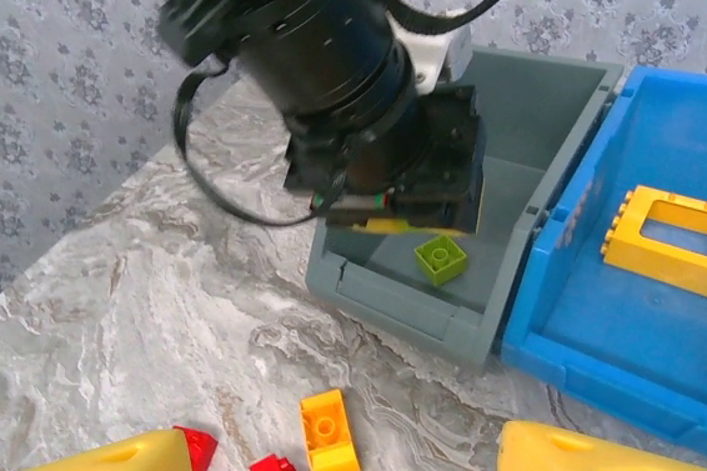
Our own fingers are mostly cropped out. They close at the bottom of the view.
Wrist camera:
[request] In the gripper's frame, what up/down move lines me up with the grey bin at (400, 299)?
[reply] 0.100 m down.
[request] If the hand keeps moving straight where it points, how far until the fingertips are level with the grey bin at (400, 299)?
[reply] 0.236 m forward.
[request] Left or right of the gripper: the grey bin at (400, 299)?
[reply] right
